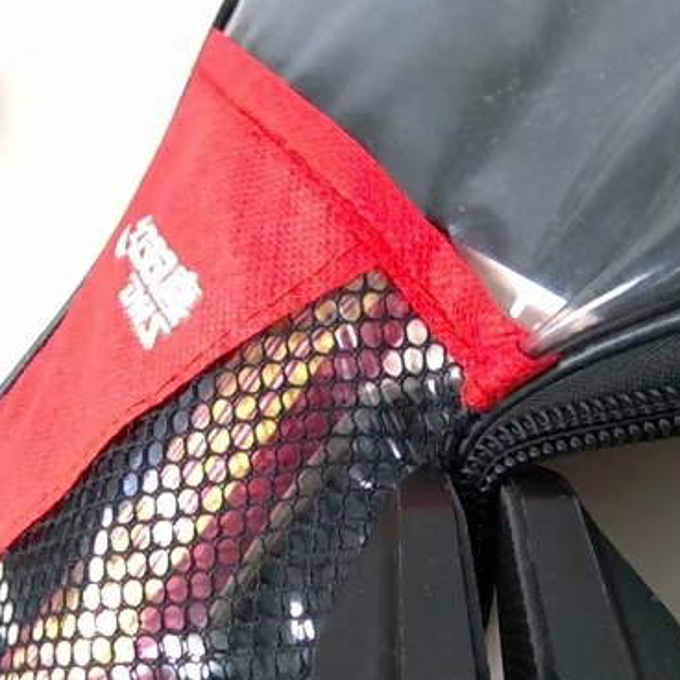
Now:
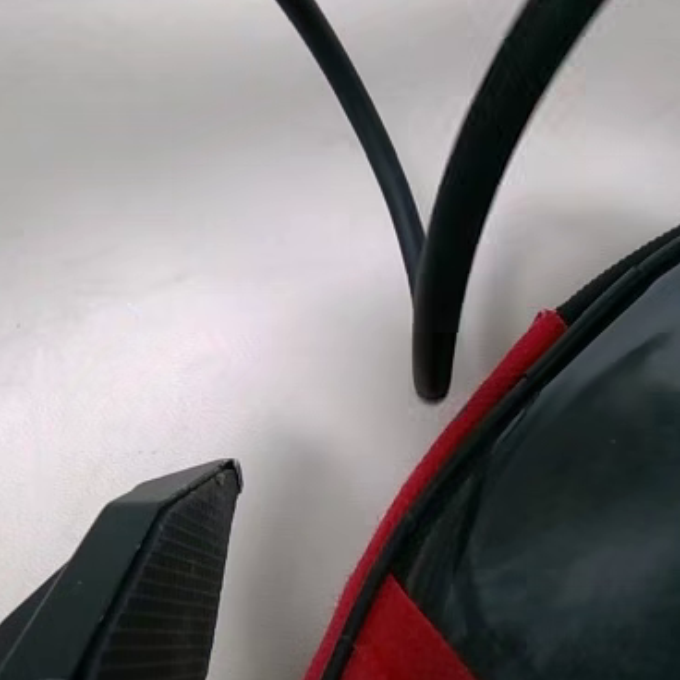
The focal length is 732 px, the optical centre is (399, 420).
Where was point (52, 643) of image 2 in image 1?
on the gripper
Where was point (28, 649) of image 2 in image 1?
on the gripper
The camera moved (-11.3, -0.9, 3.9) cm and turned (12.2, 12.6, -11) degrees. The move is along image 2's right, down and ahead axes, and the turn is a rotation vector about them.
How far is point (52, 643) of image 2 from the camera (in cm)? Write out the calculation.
Match in image 1: it moves with the camera, so can't triangulate
Estimated depth ≈ 6.1 cm
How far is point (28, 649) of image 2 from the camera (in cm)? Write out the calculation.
Match in image 1: it moves with the camera, so can't triangulate
Estimated depth ≈ 6.0 cm
